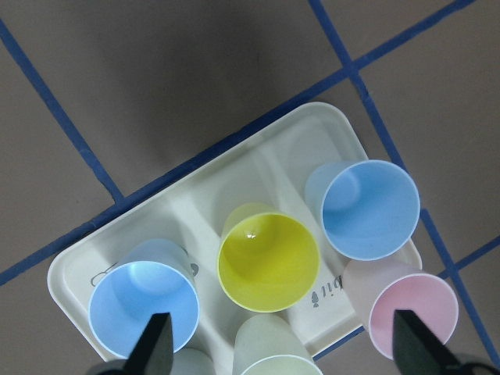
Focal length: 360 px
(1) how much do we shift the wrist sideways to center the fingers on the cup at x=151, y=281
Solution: left 105mm
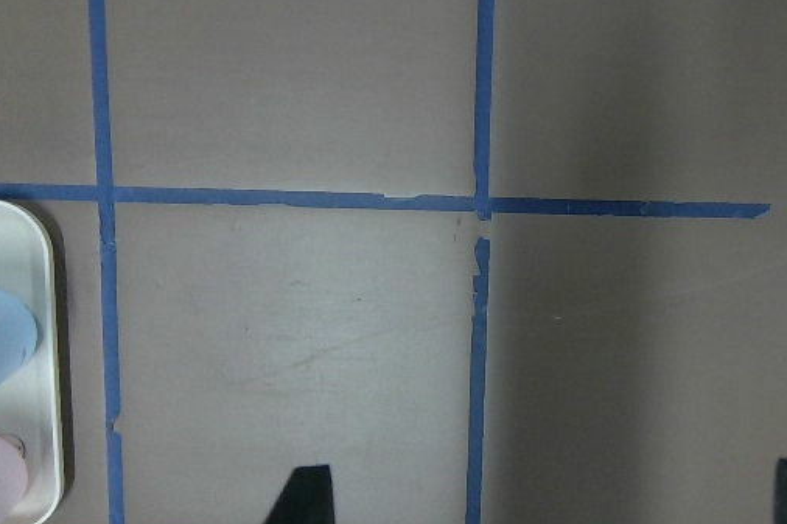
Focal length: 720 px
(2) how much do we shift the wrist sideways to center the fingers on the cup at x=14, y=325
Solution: left 313mm
